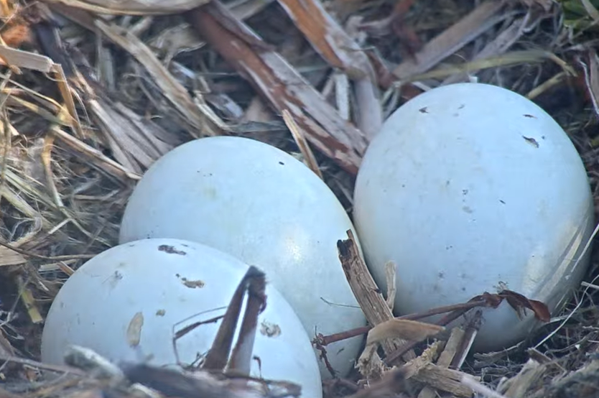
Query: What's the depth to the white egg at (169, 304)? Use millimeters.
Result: 286 mm
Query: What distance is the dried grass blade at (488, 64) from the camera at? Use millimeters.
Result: 401 mm
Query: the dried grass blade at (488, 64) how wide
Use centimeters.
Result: 0.3 cm
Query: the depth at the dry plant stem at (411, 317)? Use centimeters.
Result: 32.1 cm
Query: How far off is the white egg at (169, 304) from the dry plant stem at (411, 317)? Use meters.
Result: 0.065 m
